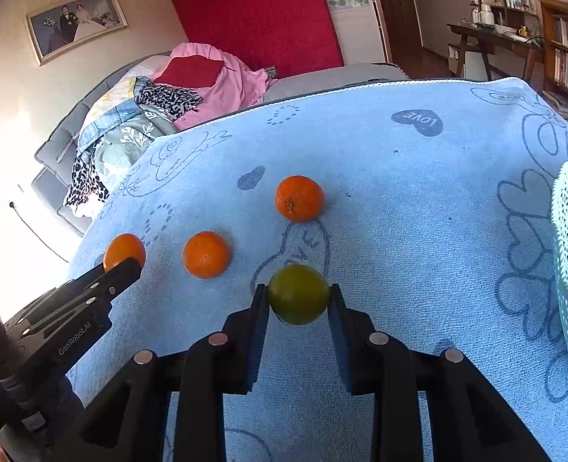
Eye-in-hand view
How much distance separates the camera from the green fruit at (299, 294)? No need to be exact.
0.11m
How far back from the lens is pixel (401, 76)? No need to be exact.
1.32m
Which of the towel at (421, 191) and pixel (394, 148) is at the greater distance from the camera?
pixel (394, 148)
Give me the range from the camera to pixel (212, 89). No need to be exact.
1.31m
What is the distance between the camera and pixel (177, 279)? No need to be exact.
0.21m
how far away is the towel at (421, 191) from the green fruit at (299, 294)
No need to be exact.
0.15m
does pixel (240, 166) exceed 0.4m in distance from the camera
nope
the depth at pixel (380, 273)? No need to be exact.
0.16m
